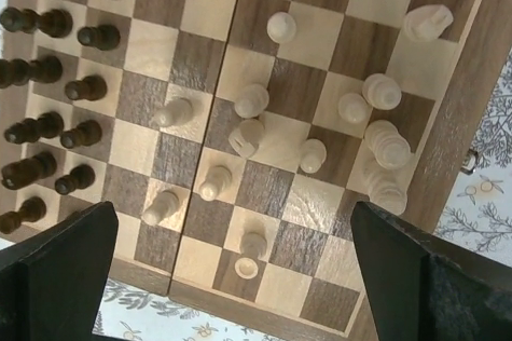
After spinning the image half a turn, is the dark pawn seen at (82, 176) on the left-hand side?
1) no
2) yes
1
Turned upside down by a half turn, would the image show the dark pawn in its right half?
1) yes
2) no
1
